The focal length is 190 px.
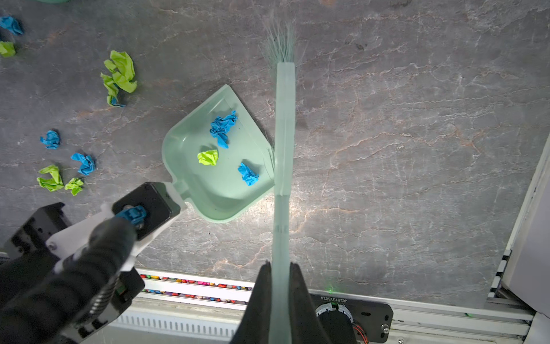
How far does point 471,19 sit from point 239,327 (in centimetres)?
36.8

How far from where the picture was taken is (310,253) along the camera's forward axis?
316mm

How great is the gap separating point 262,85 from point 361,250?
0.919 ft

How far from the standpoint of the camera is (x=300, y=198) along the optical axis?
0.30m

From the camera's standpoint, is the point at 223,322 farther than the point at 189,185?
Yes

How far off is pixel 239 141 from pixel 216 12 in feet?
0.52

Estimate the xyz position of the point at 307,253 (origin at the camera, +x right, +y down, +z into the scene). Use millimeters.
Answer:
(48, 134, 316)

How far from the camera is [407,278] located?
314 mm

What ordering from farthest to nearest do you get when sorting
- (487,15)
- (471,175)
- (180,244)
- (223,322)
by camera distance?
(223,322)
(180,244)
(471,175)
(487,15)

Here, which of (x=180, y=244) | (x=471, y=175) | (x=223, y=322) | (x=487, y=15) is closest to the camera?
(x=487, y=15)

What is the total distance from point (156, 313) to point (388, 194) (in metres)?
0.46

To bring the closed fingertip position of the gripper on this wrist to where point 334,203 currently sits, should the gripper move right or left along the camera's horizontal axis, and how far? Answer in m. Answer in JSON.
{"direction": "right", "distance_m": 0.087}

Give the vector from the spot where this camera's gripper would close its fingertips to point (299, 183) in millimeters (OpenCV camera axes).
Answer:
(33, -26, 197)

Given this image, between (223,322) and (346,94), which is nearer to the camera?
(346,94)

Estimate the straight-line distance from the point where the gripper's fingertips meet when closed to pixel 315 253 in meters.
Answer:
0.24

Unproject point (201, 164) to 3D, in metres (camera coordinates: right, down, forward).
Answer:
(-0.117, -0.001, 0.293)

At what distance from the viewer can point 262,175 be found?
0.955 feet

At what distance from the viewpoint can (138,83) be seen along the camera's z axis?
0.28m

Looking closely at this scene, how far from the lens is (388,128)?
10.47 inches

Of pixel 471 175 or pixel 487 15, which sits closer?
pixel 487 15

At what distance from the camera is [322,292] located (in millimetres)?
333

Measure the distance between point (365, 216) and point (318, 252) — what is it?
0.303ft

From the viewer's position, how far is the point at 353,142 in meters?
0.27

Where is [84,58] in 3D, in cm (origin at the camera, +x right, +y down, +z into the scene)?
(-27.7, -14.3, 27.4)

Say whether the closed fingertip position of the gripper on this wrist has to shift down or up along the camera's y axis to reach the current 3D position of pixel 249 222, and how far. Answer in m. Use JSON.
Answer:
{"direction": "down", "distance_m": 0.035}

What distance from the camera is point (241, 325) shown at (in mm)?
61

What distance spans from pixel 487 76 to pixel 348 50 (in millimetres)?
178
